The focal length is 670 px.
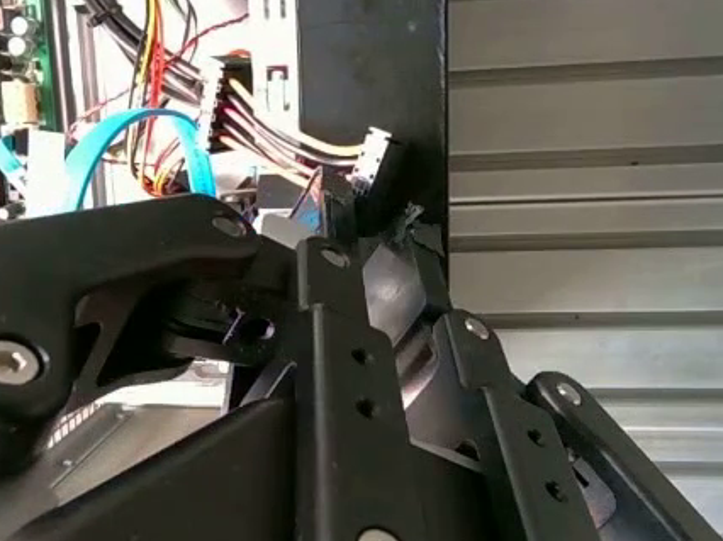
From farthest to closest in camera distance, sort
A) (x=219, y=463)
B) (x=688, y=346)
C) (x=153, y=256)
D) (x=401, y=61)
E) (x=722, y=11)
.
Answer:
(x=688, y=346), (x=722, y=11), (x=401, y=61), (x=153, y=256), (x=219, y=463)

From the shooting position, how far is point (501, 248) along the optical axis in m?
0.339

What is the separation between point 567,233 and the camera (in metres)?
0.335

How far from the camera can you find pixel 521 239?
0.337 m

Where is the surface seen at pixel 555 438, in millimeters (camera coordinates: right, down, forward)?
(29, 25, 100)

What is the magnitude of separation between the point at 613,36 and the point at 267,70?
21.4cm

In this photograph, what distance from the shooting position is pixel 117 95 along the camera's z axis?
1.087 ft

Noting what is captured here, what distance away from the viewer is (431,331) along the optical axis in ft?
0.419

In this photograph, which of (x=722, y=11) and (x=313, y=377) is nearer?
(x=313, y=377)

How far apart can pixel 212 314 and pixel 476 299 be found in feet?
0.812

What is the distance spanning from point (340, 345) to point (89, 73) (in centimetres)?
29.6

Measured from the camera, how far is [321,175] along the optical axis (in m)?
0.157

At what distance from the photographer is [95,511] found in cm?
6.0

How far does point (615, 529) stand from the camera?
0.107m

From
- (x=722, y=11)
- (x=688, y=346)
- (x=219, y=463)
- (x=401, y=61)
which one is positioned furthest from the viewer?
(x=688, y=346)

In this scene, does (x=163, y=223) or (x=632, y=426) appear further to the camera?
(x=632, y=426)

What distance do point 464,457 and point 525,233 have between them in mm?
252

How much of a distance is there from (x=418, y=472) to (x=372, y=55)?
0.106 m

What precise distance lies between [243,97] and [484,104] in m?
0.188

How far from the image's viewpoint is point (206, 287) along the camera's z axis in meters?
0.108

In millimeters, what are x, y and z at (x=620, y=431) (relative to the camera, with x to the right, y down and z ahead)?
(45, 28, 118)

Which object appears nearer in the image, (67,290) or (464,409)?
(67,290)

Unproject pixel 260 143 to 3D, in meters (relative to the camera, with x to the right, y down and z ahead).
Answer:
(-0.025, -0.031, 0.164)
